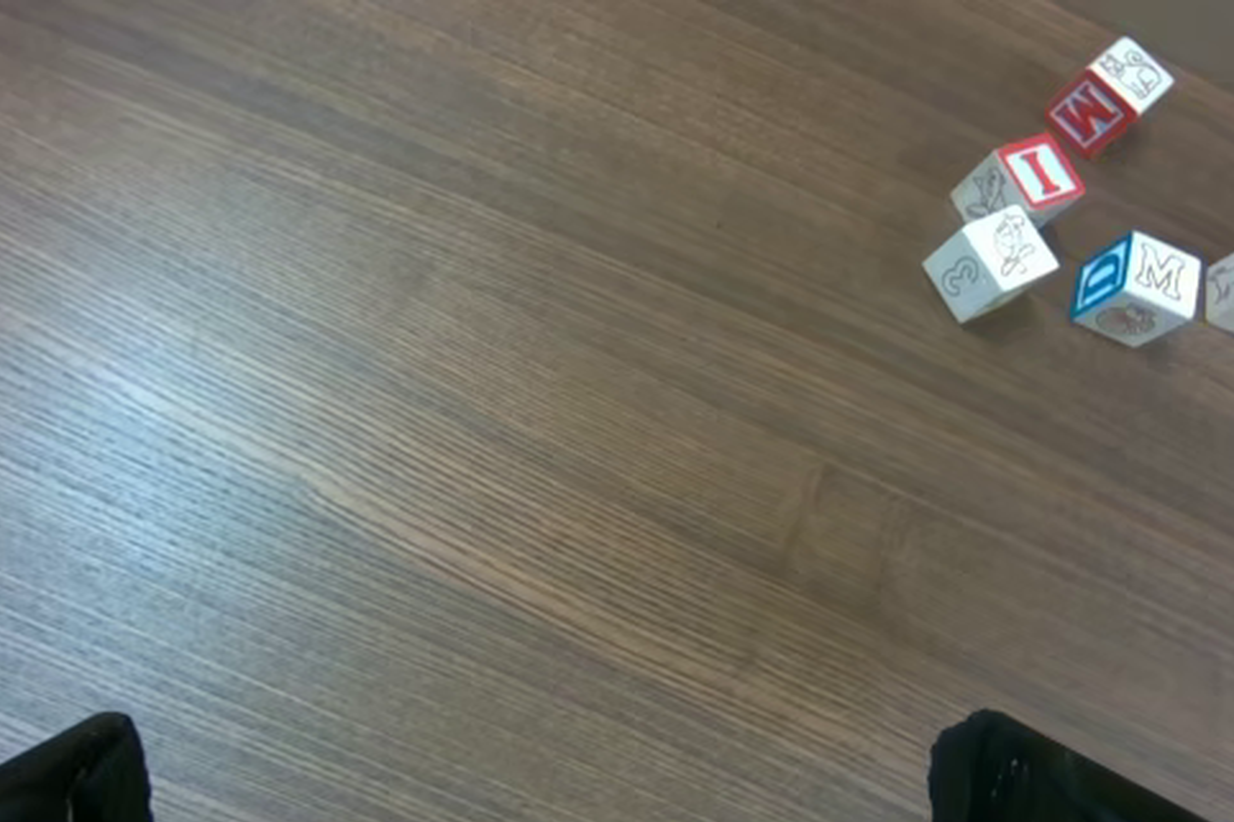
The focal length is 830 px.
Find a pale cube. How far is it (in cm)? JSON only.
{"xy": [994, 257], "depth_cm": 31.3}
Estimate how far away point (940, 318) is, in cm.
33.6
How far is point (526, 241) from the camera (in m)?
0.315
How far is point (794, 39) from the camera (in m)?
0.367
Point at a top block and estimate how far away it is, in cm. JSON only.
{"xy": [1125, 80], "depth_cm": 35.0}
